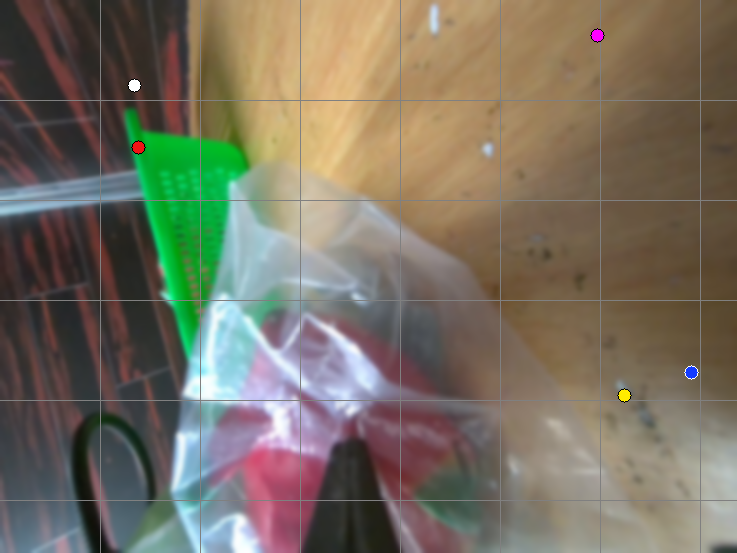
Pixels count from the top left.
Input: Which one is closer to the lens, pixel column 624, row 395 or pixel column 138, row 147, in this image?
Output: pixel column 624, row 395
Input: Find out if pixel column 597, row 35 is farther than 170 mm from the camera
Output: no
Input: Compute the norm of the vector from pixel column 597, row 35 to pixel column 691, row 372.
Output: 73 mm
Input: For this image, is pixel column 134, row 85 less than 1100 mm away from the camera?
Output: yes
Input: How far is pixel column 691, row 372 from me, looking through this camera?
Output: Somewhere near 78 mm.
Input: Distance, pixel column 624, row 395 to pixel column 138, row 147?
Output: I get 322 mm.
